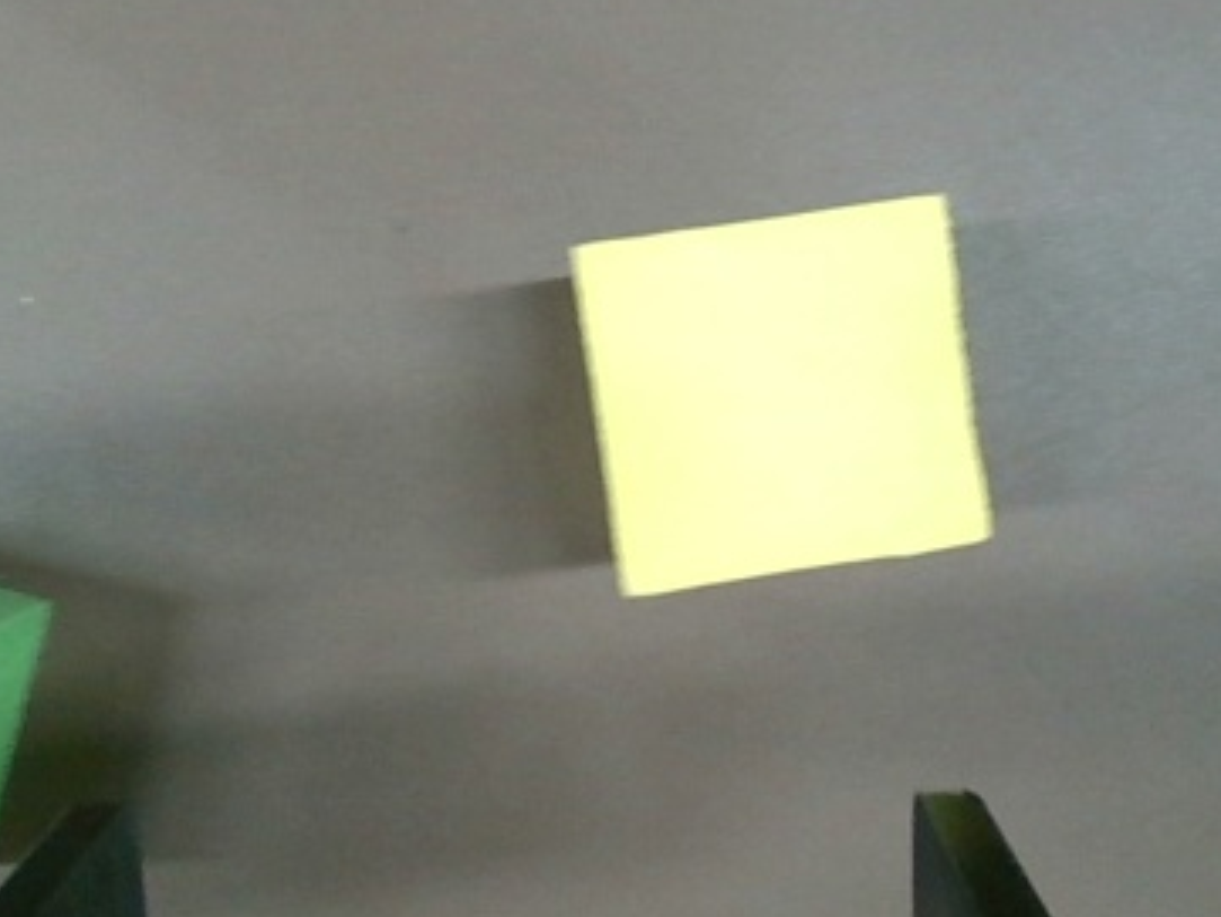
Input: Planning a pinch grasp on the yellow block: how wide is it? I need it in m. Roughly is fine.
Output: ~0.06 m.
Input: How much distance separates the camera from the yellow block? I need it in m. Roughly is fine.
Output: ~0.22 m.
